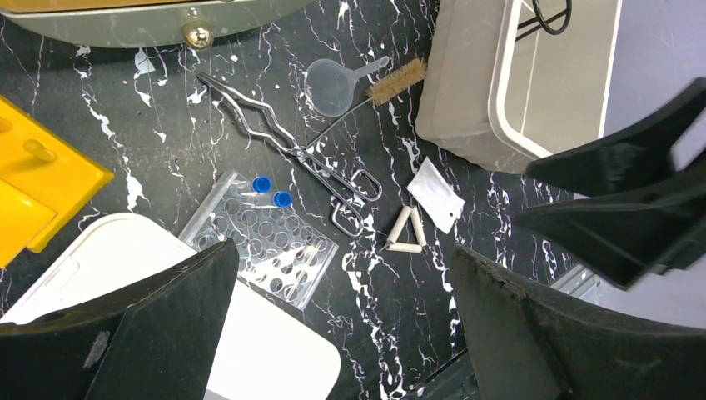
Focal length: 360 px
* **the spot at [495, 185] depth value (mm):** 571
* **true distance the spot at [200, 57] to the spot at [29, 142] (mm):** 168
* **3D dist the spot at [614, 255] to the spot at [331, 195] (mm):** 265
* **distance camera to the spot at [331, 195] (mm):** 409
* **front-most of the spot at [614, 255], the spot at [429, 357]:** spot at [614, 255]
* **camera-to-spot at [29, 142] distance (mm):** 204
